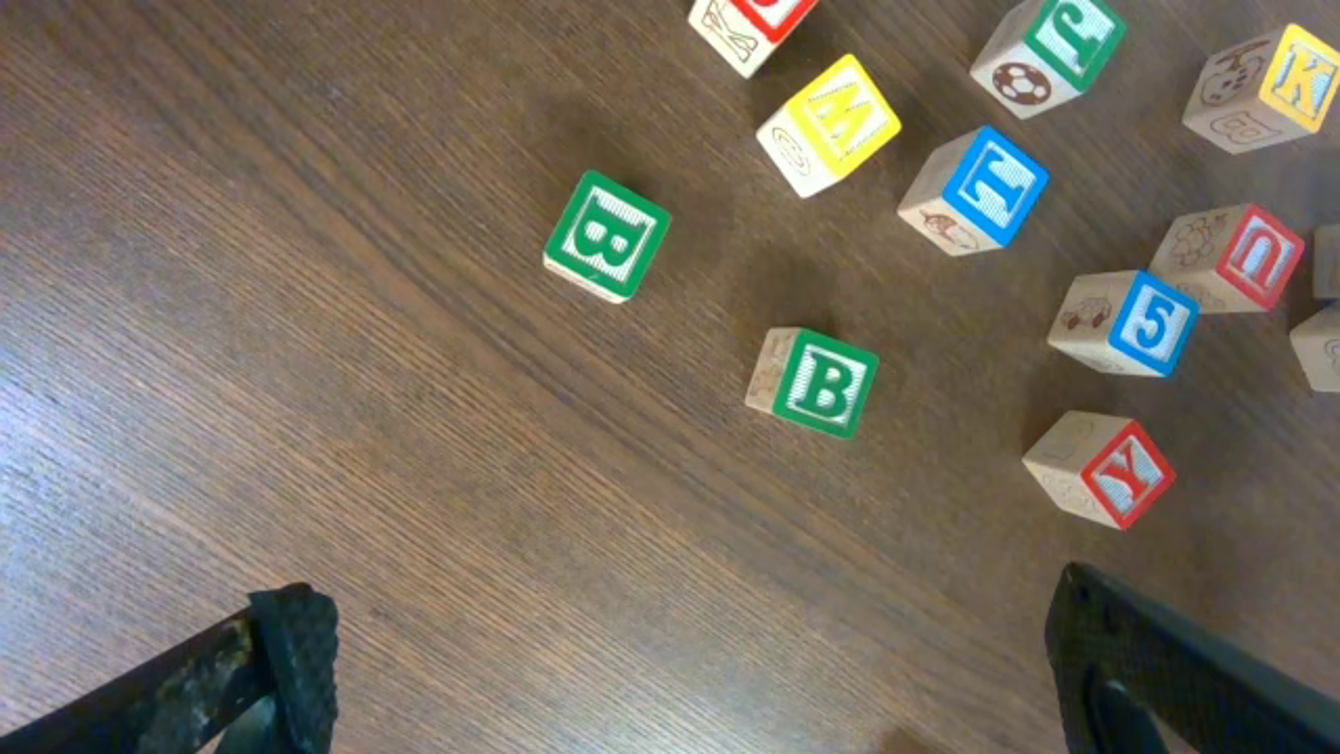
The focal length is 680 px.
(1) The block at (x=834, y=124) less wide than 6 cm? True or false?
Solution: True
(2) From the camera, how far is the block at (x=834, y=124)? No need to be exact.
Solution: 22 cm
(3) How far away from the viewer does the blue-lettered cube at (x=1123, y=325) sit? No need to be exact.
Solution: 24 cm
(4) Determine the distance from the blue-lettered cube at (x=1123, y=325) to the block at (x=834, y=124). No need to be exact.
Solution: 13 cm
